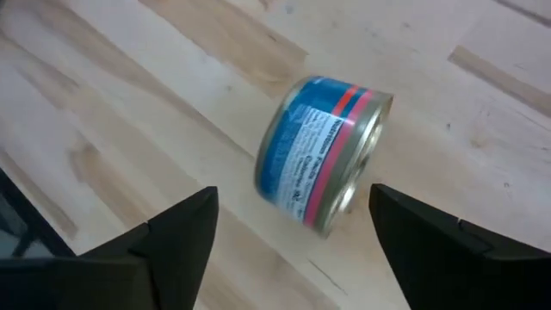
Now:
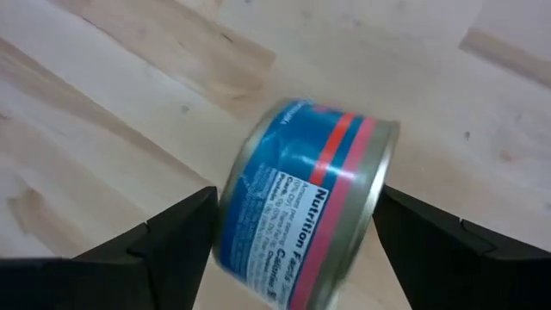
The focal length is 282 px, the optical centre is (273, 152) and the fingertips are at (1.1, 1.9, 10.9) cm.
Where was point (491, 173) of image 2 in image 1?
[464, 156]
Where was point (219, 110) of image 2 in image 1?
[257, 90]
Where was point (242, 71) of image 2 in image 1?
[279, 63]
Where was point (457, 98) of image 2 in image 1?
[443, 97]
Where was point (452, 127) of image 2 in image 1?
[438, 119]
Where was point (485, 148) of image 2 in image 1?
[462, 137]
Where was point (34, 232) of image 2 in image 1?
[88, 181]
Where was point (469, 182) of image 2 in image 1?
[447, 161]
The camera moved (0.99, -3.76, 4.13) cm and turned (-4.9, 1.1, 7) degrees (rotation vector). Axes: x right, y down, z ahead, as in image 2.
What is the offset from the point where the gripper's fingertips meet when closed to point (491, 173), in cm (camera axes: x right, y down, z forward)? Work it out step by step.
Match in image 1: (464, 156)
Lens distortion: small
Without the rotation = (464, 156) rotated by (4.9, -1.1, -7) degrees = (455, 109)
Disparity in y = 109 - 173 = -64 px
Pixels from centre = 109 - 152 = -43 px
Depth = (focal length · move down - pixels from centre · move ahead) / disparity = (282 · (-3.76) - (-43) · 4.13) / (-64) = (-1060.32 - (-177.59)) / (-64) = -882.73 / (-64) = 13.8 cm
Right of the camera = (x - centre x) · depth / focal length = (491 - 273) · 13.8 / 282 = 10.7 cm
Down from the camera = (y - centre y) · depth / focal length = (173 - 152) · 13.8 / 282 = 1.0 cm
From the fingertips = (right, down, depth) - fingertips = (10.7, 1.0, 13.8) - (1.1, 1.9, 10.9) = (9.6, -0.9, 2.9) cm
Between the fingers? no
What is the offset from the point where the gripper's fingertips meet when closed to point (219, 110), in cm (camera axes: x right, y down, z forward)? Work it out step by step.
Match in image 1: (257, 90)
Lens distortion: small
Without the rotation = (257, 90) rotated by (4.9, -1.1, -7) degrees = (242, 67)
Disparity in y = 67 - 110 = -43 px
Pixels from centre = 67 - 152 = -85 px
Depth = (focal length · move down - pixels from centre · move ahead) / disparity = (282 · (-3.76) - (-85) · 4.13) / (-43) = (-1060.32 - (-351.05)) / (-43) = -709.27 / (-43) = 16.5 cm
Right of the camera = (x - centre x) · depth / focal length = (219 - 273) · 16.5 / 282 = -3.2 cm
Down from the camera = (y - centre y) · depth / focal length = (110 - 152) · 16.5 / 282 = -2.5 cm
From the fingertips = (right, down, depth) - fingertips = (-3.2, -2.5, 16.5) - (1.1, 1.9, 10.9) = (-4.3, -4.4, 5.6) cm
Between the fingers? no
